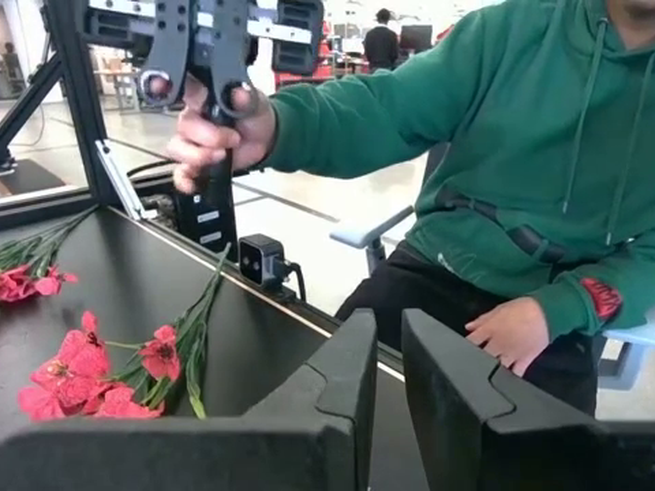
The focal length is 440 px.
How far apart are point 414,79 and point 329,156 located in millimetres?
159

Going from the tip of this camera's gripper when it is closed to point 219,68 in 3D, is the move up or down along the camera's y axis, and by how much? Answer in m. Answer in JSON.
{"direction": "up", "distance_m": 0.137}

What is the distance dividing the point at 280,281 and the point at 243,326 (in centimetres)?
7.0

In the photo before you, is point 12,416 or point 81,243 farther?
point 81,243

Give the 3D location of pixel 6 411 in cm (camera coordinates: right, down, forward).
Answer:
(-22.7, 11.8, 32.0)

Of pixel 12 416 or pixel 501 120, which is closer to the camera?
pixel 12 416

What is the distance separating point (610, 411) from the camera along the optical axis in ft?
4.039

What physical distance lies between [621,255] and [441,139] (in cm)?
26.6

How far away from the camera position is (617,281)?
48.5cm

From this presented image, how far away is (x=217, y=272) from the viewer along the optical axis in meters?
0.506

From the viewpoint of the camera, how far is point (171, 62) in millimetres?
286

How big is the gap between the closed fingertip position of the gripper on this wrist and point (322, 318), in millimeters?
319

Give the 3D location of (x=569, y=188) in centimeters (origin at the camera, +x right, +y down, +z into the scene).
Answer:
(28.7, -6.7, 50.8)

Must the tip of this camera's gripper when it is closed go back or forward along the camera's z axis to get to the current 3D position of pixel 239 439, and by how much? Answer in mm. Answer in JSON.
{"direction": "back", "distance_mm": 74}

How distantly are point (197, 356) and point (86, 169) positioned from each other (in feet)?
1.673

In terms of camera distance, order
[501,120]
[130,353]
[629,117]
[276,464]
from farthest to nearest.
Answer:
1. [501,120]
2. [629,117]
3. [130,353]
4. [276,464]

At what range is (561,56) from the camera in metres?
0.488

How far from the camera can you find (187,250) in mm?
578

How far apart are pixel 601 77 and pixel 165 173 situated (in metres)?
0.743

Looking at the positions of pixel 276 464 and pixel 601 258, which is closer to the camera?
pixel 276 464

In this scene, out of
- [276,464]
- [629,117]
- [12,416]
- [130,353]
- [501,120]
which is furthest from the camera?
[501,120]

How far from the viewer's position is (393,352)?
37.0cm

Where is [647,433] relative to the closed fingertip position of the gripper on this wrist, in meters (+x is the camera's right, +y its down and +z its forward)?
(0.010, -0.005, -0.075)

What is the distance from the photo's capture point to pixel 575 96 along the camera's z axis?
1.582 ft

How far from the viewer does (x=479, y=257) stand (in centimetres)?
59.8

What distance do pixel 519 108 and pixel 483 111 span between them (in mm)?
45

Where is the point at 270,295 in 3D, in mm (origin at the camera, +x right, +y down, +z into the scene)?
(-58, 52, 461)
